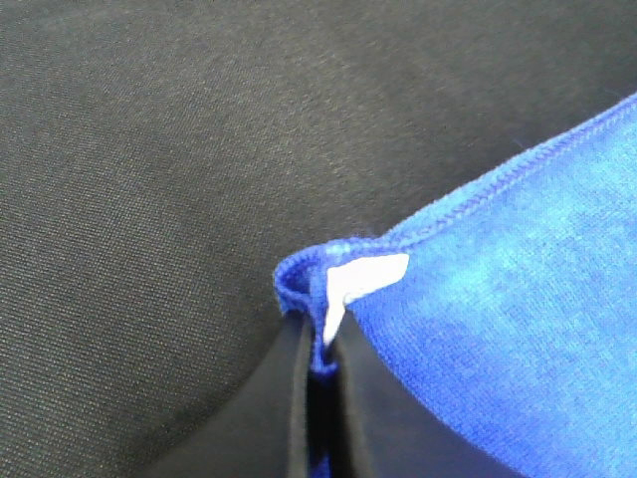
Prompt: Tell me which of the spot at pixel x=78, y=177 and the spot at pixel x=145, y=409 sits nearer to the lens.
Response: the spot at pixel x=145, y=409

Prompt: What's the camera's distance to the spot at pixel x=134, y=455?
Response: approximately 200 millimeters

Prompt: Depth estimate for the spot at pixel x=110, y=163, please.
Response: approximately 277 millimeters

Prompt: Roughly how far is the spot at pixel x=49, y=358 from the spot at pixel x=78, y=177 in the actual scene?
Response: approximately 99 millimeters

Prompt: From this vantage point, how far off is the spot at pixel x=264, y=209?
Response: approximately 258 millimeters

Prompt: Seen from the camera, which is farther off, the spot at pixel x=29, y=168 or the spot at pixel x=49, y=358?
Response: the spot at pixel x=29, y=168

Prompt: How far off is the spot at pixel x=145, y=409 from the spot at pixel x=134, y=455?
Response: approximately 17 millimeters

